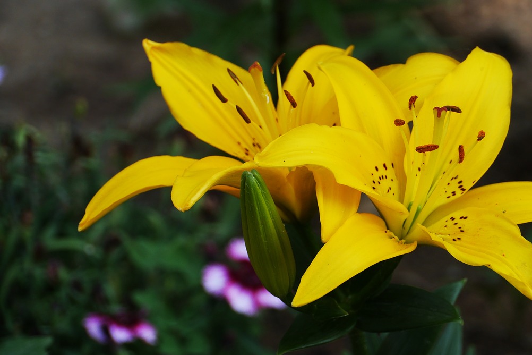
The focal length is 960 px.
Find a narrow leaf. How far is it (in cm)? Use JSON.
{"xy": [405, 310], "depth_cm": 45.8}
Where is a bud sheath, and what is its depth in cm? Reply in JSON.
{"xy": [265, 236], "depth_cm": 42.9}
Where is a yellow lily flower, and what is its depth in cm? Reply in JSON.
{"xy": [426, 174], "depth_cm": 46.5}
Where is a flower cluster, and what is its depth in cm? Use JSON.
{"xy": [351, 159], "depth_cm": 43.5}
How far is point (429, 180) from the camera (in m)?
0.464
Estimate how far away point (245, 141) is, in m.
0.484
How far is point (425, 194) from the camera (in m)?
0.466
